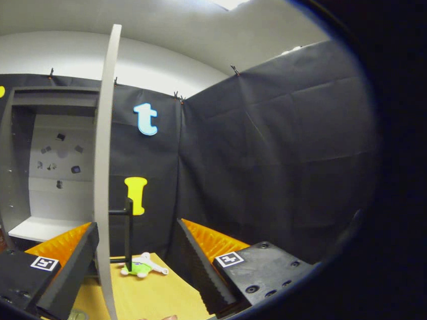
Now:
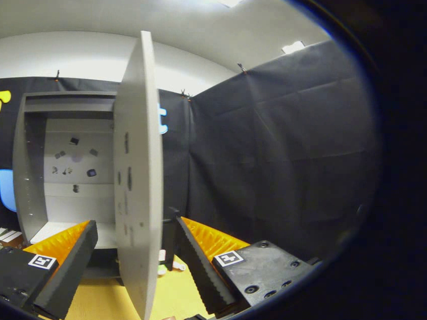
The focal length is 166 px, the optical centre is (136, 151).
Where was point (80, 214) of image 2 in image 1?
[62, 211]
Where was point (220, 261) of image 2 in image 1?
on the gripper
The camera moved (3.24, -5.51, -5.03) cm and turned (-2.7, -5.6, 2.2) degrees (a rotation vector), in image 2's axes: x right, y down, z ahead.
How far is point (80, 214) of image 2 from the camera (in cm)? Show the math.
In image 1: (62, 211)
Lens distortion: too large to triangulate
Depth by eye: about 73.7 cm
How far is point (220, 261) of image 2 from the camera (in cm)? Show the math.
In image 1: it moves with the camera, so can't triangulate
Depth by eye: about 6.1 cm
